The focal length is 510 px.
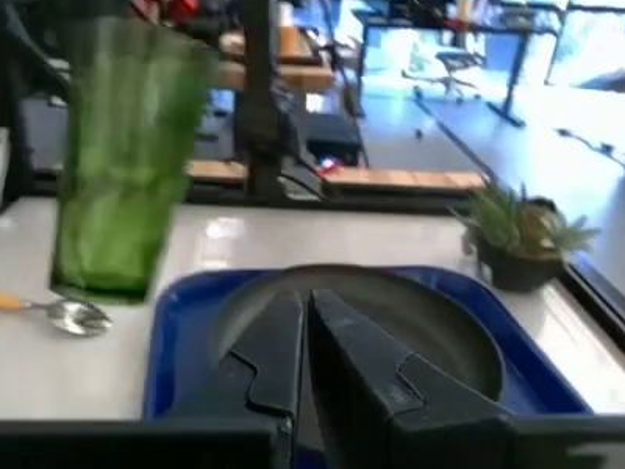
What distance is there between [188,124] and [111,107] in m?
0.045

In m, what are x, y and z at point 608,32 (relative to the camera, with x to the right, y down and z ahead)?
(2.306, -1.586, 4.171)

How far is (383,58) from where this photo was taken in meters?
3.970

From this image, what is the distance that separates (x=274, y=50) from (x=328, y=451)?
1.991 ft

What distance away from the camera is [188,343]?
46.9 cm

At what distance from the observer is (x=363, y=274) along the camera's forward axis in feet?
1.749

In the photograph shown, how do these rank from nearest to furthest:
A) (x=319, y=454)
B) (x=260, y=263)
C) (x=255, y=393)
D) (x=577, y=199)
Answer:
(x=255, y=393)
(x=319, y=454)
(x=260, y=263)
(x=577, y=199)

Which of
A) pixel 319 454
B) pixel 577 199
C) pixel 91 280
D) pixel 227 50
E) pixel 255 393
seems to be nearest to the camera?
pixel 255 393

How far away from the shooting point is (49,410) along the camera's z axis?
0.383 metres

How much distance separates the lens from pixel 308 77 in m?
1.637

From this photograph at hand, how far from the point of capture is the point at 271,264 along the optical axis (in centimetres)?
59.8

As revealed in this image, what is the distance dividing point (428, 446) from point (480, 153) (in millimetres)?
3733

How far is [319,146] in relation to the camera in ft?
8.077

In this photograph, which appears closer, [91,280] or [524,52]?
[91,280]

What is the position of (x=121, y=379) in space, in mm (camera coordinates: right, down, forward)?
(-163, 123, 420)

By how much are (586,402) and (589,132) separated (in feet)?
13.295

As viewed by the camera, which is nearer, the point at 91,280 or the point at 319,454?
the point at 91,280

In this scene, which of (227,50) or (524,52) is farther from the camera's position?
(524,52)

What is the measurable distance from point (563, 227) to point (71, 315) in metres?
0.507

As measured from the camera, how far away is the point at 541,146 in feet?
12.558

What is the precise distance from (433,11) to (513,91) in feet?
3.372

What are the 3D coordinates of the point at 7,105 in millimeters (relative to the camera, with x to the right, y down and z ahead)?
(-403, -170, 634)

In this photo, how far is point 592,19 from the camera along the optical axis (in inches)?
162.65
